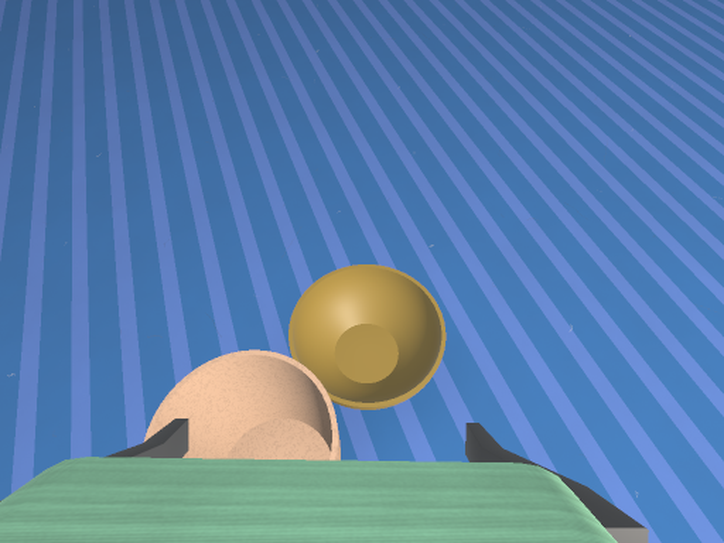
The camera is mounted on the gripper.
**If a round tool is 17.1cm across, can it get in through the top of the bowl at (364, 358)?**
no

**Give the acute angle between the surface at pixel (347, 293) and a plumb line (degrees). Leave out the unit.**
34

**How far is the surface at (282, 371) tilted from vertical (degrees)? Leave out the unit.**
0

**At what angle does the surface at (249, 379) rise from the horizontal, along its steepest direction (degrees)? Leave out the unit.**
89

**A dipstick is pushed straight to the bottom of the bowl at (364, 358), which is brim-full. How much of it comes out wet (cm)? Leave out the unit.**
3.7

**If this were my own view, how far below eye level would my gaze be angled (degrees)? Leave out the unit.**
56

